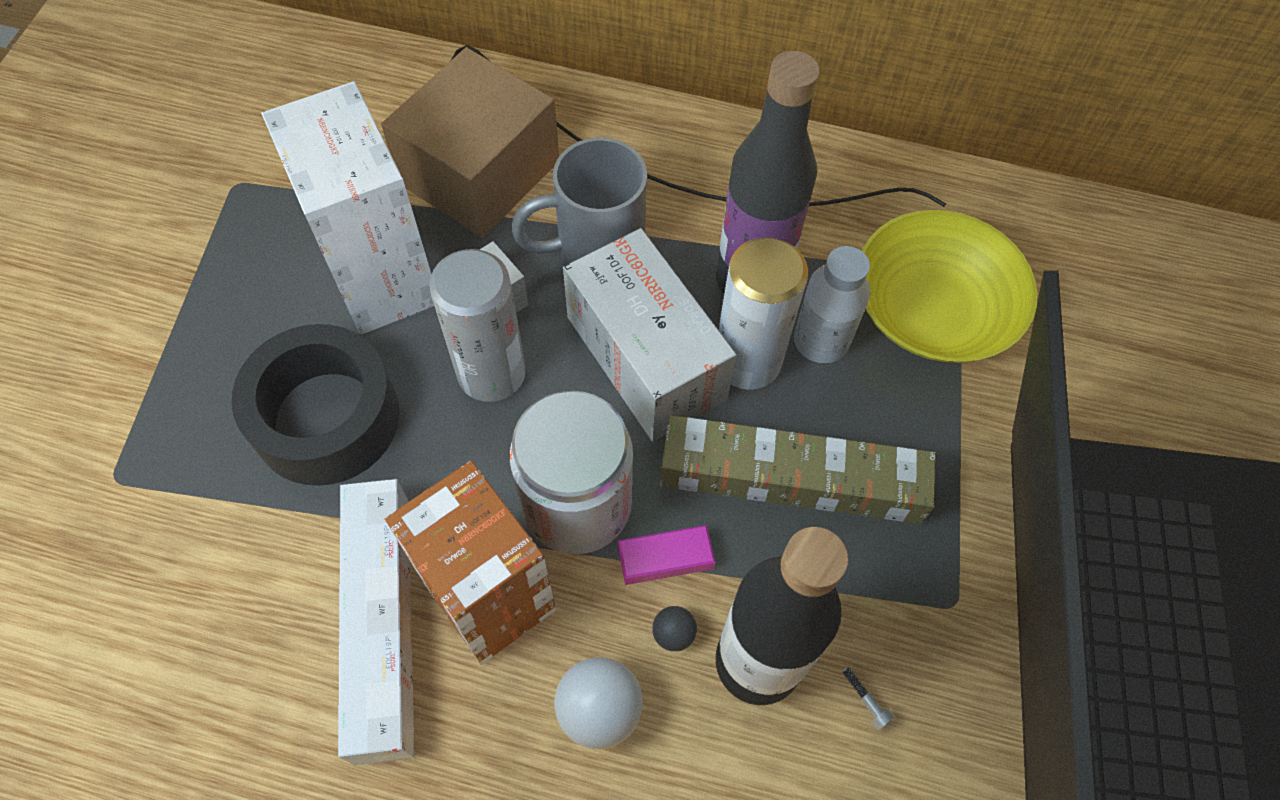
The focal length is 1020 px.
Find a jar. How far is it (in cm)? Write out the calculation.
Pixel: (573, 471)
Opposite edges: (512, 472), (632, 472)
Size in pixels = 632 - 512 = 120 px
Real size: about 7.7 cm
Depth = focal length * real size / size in pixels = 1020 * 7.7 / 120 = 65.5 cm
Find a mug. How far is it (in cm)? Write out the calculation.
Pixel: (590, 185)
Opposite edges: (560, 156), (599, 248)
Size in pixels = sqrt((599 - 560)^2 + (248 - 156)^2) = 100 px
Real size: about 7.6 cm
Depth = focal length * real size / size in pixels = 1020 * 7.6 / 100 = 77.5 cm
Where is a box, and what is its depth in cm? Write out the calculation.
Pixel: (799, 469)
Opposite edges: (664, 450), (934, 489)
Size in pixels = sqrt((934 - 664)^2 + (489 - 450)^2) = 273 px
Real size: about 19.2 cm
Depth = focal length * real size / size in pixels = 1020 * 19.2 / 273 = 71.7 cm
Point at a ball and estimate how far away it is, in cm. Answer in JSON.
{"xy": [674, 628], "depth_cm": 67.5}
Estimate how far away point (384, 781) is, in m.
0.658
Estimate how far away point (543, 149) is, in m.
0.849
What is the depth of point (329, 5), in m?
1.241
